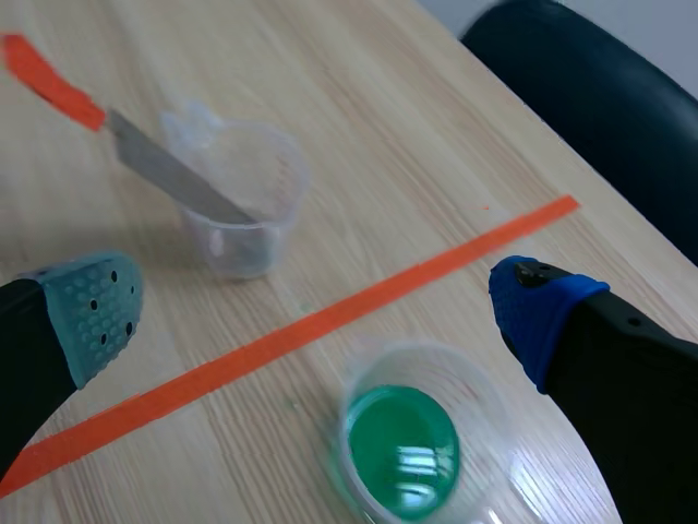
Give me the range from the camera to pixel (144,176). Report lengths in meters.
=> 0.344 meters
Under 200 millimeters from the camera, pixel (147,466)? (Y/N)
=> N
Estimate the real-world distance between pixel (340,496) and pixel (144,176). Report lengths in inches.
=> 11.0 inches
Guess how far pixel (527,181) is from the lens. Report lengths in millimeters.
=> 455 millimeters
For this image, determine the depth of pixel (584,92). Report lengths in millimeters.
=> 520 millimeters
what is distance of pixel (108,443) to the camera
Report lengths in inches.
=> 10.1 inches
